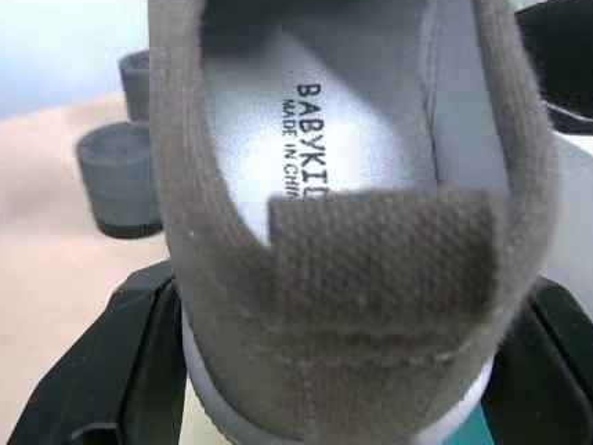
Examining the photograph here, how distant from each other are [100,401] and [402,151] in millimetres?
68

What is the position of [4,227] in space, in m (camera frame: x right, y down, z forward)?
(-0.201, 0.003, 0.369)

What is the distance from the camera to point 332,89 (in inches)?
4.33

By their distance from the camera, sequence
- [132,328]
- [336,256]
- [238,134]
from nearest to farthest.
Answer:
[336,256] < [132,328] < [238,134]

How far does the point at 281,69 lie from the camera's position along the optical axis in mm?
110

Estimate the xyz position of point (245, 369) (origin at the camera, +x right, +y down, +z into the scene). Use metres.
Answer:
(-0.006, 0.017, 0.061)

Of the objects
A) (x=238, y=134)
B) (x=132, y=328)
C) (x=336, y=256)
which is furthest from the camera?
(x=238, y=134)

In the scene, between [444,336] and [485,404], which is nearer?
[444,336]

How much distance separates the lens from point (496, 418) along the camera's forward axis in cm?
8.1

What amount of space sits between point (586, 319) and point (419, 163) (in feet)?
0.124

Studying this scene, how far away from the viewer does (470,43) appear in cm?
7.1

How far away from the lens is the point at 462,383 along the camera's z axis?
62 millimetres

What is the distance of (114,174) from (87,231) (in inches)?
2.08

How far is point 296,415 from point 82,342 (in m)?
0.030

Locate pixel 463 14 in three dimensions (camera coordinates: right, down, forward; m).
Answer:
(0.022, -0.027, 0.073)

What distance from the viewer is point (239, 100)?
107 mm

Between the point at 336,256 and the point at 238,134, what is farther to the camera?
the point at 238,134

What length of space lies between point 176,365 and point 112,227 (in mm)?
289

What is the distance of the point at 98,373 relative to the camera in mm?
65

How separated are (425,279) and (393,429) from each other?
0.080 feet

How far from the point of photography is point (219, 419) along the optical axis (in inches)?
2.89

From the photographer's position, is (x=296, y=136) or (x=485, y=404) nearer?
(x=485, y=404)

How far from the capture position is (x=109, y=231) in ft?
1.156
